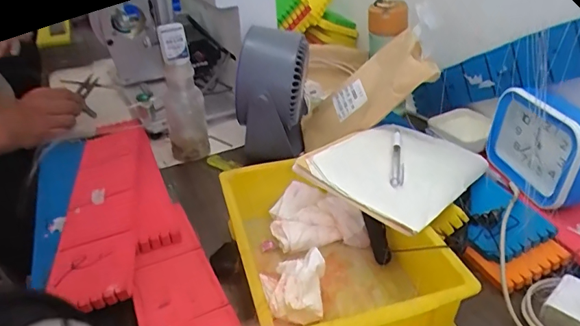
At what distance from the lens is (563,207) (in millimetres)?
501

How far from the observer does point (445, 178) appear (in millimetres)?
491

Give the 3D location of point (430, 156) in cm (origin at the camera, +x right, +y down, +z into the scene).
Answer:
(16.2, -0.8, 52.8)

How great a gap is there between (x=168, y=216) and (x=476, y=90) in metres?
0.45

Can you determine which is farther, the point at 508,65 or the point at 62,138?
the point at 62,138

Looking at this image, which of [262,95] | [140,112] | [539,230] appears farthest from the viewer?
[140,112]

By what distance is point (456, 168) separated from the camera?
0.51 metres

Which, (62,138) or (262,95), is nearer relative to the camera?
(262,95)

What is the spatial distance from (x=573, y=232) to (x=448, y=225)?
135 mm

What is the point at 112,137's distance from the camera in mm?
710

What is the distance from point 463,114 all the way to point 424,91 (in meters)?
0.10

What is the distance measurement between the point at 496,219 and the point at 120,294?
1.257 ft

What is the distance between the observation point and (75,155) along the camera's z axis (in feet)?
2.17

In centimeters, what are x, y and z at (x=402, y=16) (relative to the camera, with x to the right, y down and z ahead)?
(16.8, -22.0, 68.4)

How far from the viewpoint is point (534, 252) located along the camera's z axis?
46.2 centimetres

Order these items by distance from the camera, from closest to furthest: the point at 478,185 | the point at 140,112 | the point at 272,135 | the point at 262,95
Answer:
the point at 478,185 → the point at 262,95 → the point at 272,135 → the point at 140,112

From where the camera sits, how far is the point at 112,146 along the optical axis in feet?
2.19

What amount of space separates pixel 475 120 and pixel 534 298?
30.2cm

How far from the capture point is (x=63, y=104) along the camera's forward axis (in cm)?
71.7

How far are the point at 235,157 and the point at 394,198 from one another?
310 millimetres

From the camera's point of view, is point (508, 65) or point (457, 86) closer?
point (508, 65)

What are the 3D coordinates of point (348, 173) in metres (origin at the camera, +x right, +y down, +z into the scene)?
(0.062, 0.011, 0.484)

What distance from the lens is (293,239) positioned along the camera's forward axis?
0.48 m
